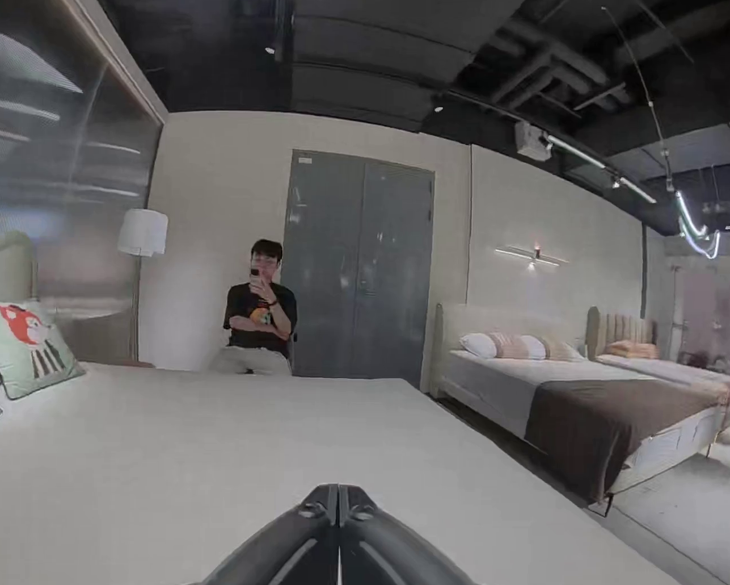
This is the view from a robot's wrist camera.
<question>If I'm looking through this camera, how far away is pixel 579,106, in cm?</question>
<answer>293 cm</answer>
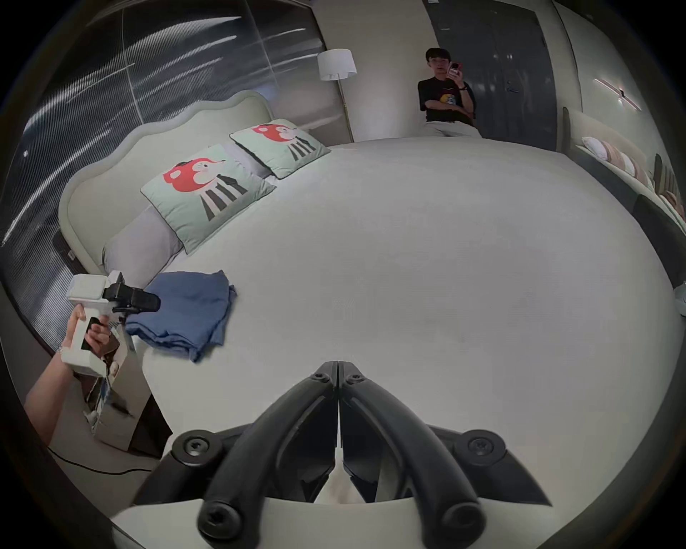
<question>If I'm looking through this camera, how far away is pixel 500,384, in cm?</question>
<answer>13 cm</answer>
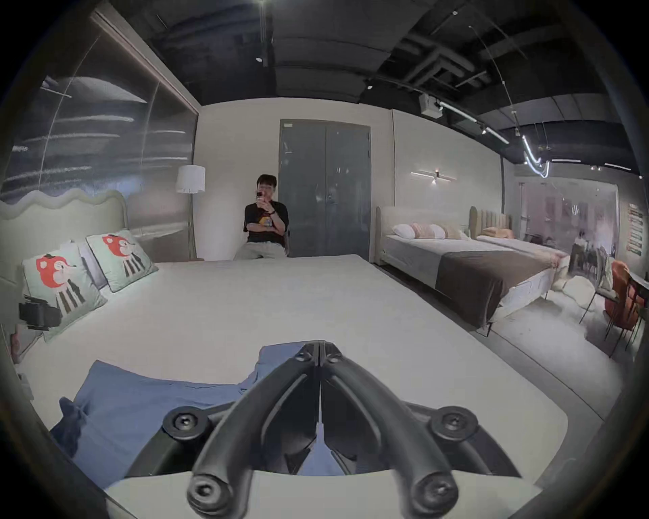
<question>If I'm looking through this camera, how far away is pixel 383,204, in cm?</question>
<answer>299 cm</answer>
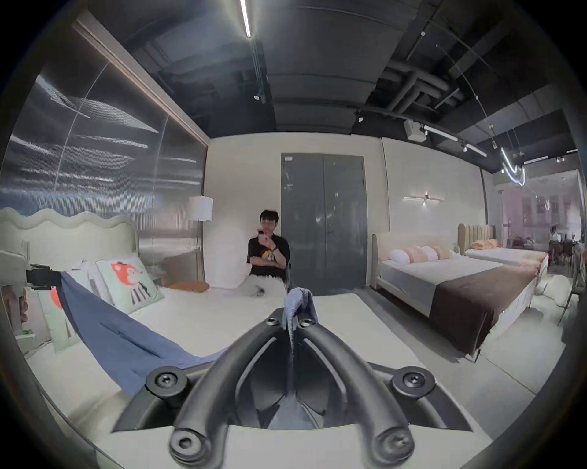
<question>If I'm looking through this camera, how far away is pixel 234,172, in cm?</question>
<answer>274 cm</answer>
